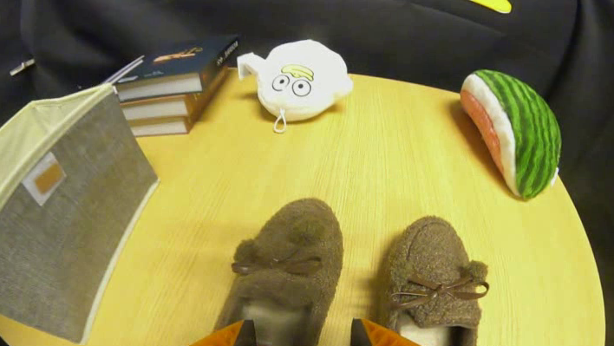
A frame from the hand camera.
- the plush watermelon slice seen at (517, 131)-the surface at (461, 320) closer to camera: the surface at (461, 320)
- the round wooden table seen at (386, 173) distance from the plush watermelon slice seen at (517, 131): 21 centimeters
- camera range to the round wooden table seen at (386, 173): 37 centimeters
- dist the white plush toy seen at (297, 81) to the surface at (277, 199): 22 centimeters
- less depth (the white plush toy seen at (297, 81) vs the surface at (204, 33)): the white plush toy seen at (297, 81)
